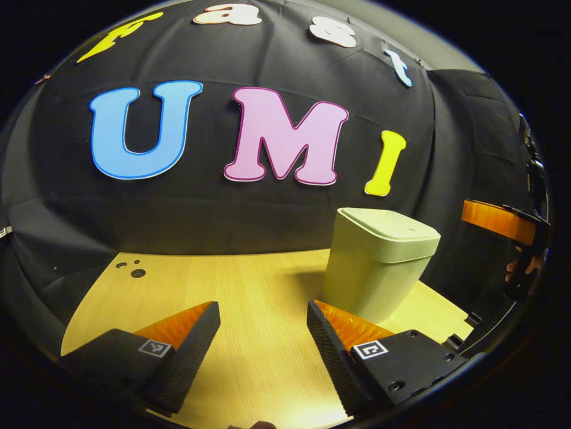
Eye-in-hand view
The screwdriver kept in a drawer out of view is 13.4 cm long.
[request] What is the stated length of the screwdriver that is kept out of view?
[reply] 13.4 cm
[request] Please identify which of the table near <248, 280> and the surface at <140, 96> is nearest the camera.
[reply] surface at <140, 96>
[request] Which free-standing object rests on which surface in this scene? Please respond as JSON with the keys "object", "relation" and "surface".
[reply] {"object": "pale green lidded container", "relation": "on", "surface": "wooden table"}
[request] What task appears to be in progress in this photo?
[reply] The gripper appears to be approaching a pale green lidded container.
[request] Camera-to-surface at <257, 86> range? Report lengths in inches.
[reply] 15.0
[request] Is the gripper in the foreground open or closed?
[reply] It is open.
